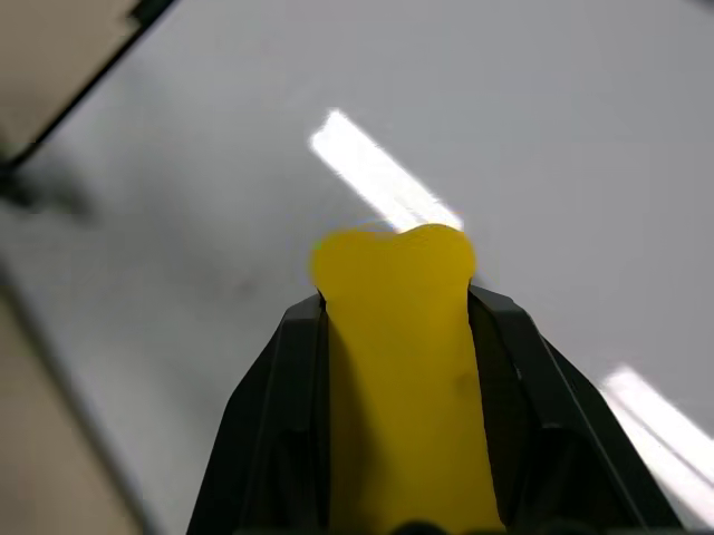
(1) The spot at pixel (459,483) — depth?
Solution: 0.078 m
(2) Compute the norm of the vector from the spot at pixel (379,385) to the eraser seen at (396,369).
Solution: 0.004 m
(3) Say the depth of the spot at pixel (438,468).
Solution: 0.079 m
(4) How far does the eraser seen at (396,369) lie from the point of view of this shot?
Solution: 0.087 m
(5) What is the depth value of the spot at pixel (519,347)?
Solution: 0.072 m
